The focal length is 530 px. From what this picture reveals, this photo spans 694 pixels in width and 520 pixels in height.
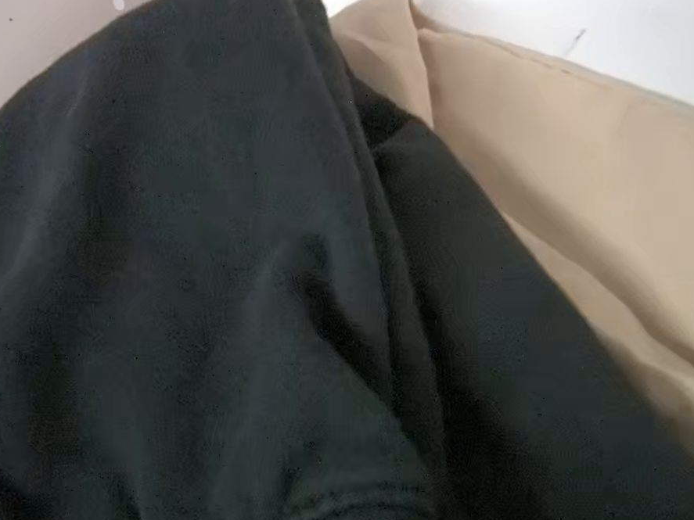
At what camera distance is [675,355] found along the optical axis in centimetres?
14.3

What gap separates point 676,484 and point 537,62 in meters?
0.145

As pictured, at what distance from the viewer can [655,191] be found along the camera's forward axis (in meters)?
0.168

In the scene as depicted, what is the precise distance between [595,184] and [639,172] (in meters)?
0.011

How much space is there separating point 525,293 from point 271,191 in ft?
0.198

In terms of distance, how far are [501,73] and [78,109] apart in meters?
0.145

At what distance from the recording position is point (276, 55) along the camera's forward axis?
0.143 metres

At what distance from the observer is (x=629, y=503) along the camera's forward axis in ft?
0.332

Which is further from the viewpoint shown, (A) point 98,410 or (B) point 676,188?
(B) point 676,188

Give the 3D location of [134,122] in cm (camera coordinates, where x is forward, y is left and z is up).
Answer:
(14.0, 5.8, 3.5)

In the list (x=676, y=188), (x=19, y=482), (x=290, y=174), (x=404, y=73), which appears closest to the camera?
(x=19, y=482)

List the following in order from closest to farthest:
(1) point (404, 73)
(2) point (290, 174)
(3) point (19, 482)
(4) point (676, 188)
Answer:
(3) point (19, 482), (2) point (290, 174), (4) point (676, 188), (1) point (404, 73)

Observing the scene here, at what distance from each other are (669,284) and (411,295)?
76 millimetres

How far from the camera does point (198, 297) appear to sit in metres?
0.113

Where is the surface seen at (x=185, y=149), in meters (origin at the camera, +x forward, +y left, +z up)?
(0.134, 0.042, 0.026)

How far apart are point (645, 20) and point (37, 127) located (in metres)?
0.199

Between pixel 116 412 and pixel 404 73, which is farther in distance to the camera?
pixel 404 73

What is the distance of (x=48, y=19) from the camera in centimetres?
40.0

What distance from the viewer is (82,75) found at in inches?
5.92

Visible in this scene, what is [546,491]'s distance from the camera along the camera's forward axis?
0.105 metres

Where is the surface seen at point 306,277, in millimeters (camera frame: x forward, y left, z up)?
(109, 9, -4)

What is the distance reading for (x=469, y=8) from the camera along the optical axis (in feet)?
0.791

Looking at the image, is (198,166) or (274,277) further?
(198,166)
